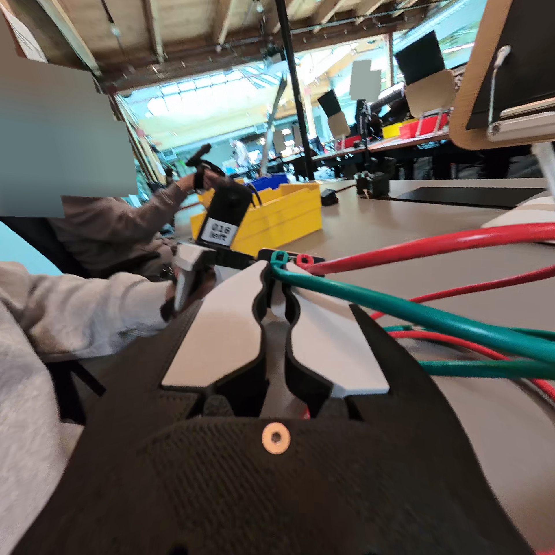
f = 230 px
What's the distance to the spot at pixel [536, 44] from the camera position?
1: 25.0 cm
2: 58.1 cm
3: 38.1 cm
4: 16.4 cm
1: 25.0 cm
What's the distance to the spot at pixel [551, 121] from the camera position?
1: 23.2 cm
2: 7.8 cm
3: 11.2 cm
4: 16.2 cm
1: 23.2 cm
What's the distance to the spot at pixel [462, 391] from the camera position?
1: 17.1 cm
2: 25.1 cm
1: 17.1 cm
